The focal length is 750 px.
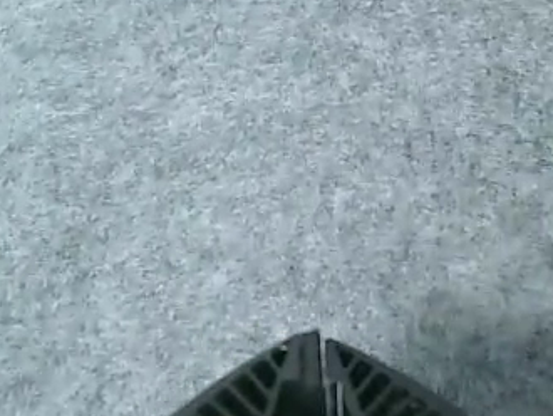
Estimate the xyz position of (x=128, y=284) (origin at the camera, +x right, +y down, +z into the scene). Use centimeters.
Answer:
(-4.0, 2.1, 21.4)

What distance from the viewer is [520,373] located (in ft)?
0.568

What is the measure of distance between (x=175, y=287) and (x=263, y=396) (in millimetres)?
97

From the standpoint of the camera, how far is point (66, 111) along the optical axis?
25.4 centimetres

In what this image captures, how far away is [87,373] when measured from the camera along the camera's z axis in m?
0.204

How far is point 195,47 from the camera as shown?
0.255 metres

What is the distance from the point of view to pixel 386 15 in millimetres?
241

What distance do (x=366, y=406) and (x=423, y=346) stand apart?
0.236ft

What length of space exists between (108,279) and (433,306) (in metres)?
0.091

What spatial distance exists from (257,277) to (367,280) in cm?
3.0

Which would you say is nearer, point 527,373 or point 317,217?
point 527,373

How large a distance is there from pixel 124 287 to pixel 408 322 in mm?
79

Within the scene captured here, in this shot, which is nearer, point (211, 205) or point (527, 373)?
point (527, 373)

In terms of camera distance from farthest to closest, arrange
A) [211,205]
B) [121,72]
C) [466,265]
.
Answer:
[121,72]
[211,205]
[466,265]

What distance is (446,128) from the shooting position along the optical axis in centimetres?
21.3

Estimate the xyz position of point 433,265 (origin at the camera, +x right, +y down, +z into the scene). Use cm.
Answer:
(4.1, 1.5, 19.3)

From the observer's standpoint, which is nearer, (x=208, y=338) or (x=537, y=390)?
(x=537, y=390)

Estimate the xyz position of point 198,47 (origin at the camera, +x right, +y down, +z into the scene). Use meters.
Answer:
(-0.025, -0.052, 0.254)

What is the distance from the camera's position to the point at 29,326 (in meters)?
0.216

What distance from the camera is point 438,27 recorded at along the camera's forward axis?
0.764 ft

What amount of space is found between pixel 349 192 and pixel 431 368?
56 millimetres

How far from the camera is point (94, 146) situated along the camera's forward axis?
24.3 centimetres

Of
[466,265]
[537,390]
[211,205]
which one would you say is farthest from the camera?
[211,205]
